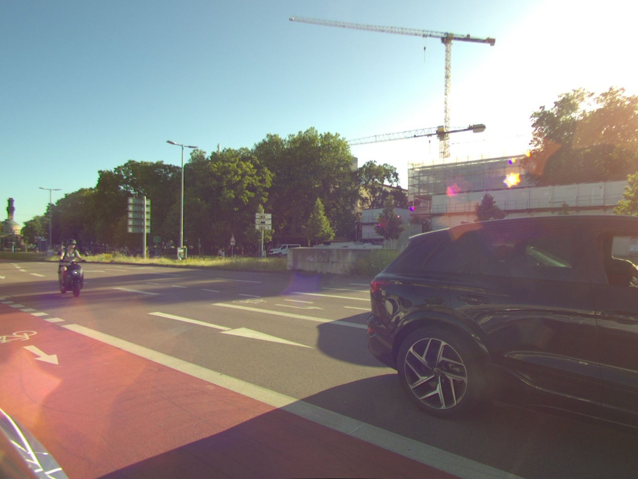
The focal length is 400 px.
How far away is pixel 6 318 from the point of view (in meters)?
8.69

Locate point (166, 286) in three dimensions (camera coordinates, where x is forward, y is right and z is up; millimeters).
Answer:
(14790, -5564, -1666)

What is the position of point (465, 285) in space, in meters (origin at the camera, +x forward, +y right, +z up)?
(3.12, 1.17, -0.35)

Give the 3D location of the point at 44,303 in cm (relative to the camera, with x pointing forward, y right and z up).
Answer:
(1099, -734, -166)

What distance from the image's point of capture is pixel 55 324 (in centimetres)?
793

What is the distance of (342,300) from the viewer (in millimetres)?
10284

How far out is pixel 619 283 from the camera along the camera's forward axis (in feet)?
8.42

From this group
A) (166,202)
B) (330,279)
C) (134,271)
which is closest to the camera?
(330,279)

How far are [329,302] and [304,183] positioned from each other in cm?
6500

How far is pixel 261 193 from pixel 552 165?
4343cm

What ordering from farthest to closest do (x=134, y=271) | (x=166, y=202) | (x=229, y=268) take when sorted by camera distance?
(x=166, y=202)
(x=134, y=271)
(x=229, y=268)

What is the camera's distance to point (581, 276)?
8.63 feet

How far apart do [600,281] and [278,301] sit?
827 centimetres

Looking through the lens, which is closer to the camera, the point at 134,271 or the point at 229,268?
the point at 229,268

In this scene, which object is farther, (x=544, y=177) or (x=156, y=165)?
(x=156, y=165)

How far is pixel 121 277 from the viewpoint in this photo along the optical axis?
767 inches

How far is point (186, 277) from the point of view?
18798mm

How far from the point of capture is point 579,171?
50173mm

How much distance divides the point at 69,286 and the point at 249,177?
2340 inches

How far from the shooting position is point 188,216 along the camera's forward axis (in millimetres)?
64446

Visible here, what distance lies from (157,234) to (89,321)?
62076 millimetres

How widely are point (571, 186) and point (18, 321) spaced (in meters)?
48.9

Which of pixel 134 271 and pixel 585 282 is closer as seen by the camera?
pixel 585 282
